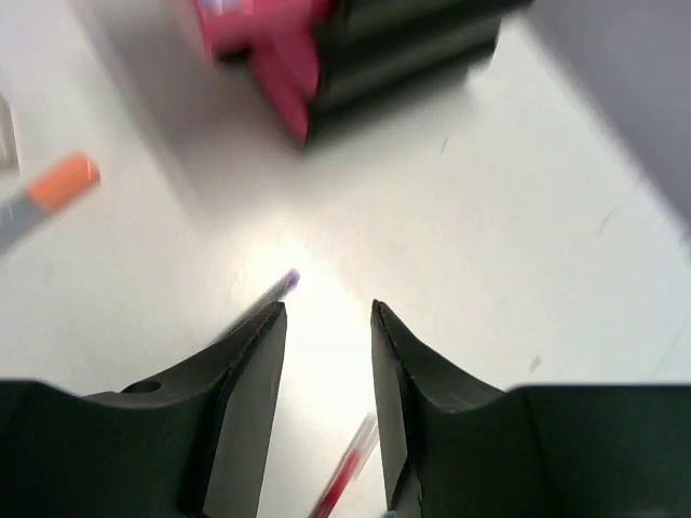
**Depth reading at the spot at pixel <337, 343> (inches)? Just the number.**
12.3

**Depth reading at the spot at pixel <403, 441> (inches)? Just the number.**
2.9

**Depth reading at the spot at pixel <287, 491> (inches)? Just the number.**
11.1

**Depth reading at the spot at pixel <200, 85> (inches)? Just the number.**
13.4

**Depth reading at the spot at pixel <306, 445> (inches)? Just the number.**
11.5

